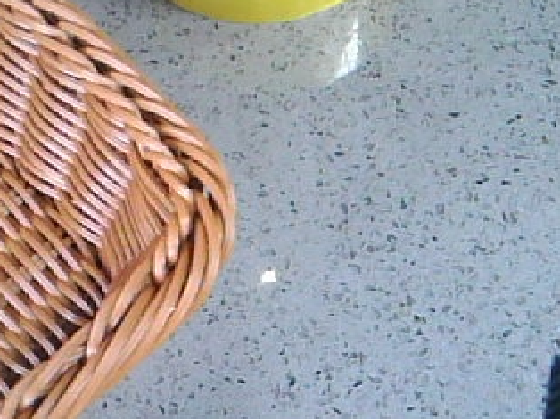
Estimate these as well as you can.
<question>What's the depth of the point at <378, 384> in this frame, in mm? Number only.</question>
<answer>255</answer>
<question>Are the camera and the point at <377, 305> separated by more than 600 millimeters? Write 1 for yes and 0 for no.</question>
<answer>0</answer>
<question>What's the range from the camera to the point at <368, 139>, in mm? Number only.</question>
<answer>293</answer>
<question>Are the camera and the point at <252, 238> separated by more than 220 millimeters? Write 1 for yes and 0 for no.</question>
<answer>1</answer>
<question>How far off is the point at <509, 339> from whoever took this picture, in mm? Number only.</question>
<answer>257</answer>
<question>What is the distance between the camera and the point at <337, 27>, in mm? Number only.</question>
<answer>314</answer>
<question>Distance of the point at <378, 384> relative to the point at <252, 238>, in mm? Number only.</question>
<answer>61</answer>
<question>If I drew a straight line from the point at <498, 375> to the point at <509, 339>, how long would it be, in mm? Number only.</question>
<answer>11</answer>
